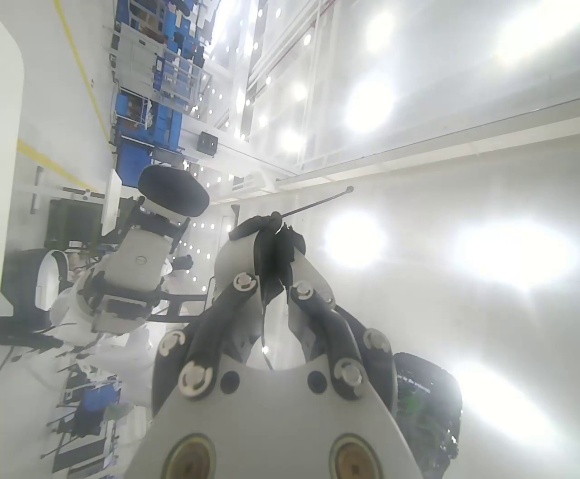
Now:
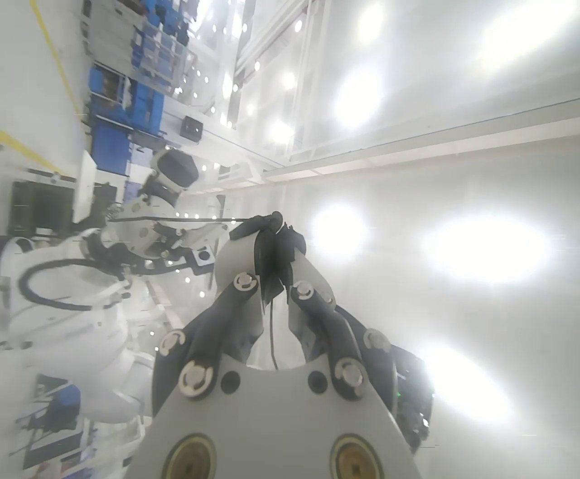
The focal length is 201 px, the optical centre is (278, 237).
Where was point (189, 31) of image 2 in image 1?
[205, 54]
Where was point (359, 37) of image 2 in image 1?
[368, 45]
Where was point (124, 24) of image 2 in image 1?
[147, 53]
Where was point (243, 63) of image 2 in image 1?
[255, 78]
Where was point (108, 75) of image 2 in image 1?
[132, 99]
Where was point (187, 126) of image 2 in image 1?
[203, 141]
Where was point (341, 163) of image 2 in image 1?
[354, 169]
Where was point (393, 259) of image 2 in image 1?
[412, 266]
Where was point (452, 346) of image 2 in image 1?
[483, 360]
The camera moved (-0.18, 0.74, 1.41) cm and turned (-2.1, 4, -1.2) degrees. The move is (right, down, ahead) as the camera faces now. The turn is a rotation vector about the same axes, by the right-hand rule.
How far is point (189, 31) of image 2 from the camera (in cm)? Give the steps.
Same point in image 1: (205, 54)
Lens distortion: small
Without the rotation = (205, 54) rotated by (2.1, -4, 1.2) degrees = (190, 33)
Parallax in y = 33 - 31 = 2 px, too small to triangulate
Estimated depth ≈ 479.8 cm
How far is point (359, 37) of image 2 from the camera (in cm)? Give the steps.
Same point in image 1: (368, 45)
Lens distortion: small
Without the rotation = (368, 45) rotated by (2.1, -4, 1.2) degrees = (359, 38)
Parallax in y = 38 - 37 = 1 px, too small to triangulate
Estimated depth ≈ 373.4 cm
